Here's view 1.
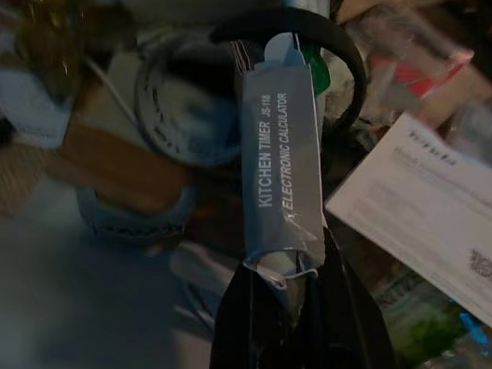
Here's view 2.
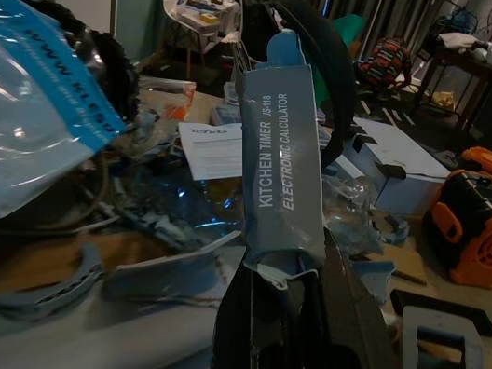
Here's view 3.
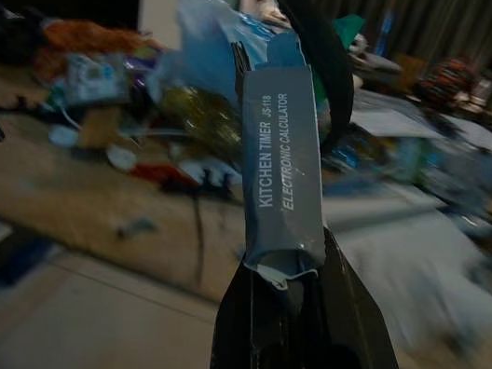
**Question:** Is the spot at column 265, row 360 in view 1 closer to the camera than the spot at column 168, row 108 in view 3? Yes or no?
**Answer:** yes

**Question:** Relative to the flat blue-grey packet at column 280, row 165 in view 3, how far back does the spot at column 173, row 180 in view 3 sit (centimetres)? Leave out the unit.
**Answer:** 30.9

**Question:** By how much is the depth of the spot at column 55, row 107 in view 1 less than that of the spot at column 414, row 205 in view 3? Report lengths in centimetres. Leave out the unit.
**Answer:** 22.3

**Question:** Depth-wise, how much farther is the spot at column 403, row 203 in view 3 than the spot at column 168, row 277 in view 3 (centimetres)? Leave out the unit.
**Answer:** 14.1

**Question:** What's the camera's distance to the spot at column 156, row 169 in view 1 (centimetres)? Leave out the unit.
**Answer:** 19.5

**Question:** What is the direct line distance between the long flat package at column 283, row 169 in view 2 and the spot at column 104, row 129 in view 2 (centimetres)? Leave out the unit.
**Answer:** 22.9

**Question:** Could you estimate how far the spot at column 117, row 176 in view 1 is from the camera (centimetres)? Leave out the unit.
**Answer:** 18.7

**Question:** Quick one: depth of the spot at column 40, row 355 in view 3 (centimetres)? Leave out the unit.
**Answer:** 90.9

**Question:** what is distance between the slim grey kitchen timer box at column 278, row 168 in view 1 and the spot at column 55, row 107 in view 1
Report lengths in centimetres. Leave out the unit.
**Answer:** 16.4

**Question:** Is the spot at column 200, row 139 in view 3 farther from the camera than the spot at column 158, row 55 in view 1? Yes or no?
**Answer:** yes

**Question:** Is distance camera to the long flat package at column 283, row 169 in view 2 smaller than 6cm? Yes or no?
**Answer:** no

